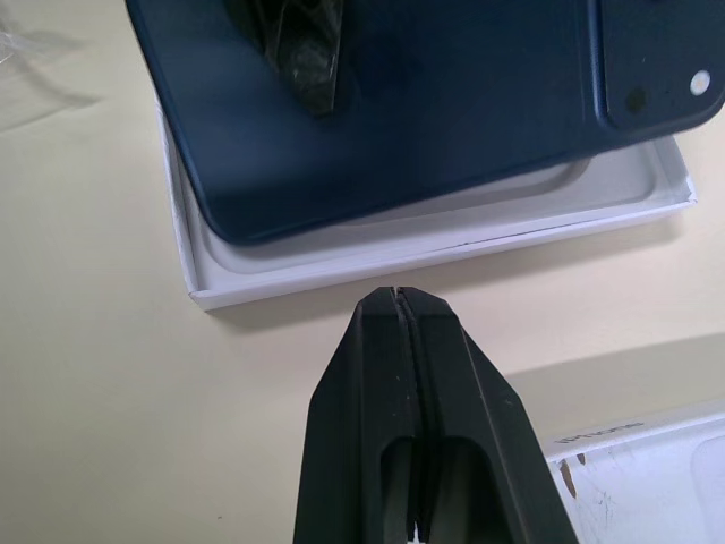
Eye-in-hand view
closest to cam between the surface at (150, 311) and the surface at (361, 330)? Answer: The surface at (361, 330)
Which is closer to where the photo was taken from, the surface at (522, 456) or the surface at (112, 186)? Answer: The surface at (522, 456)
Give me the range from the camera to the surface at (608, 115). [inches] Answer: 5.1 inches
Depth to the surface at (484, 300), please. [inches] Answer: 5.8 inches
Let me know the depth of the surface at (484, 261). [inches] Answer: 5.9 inches
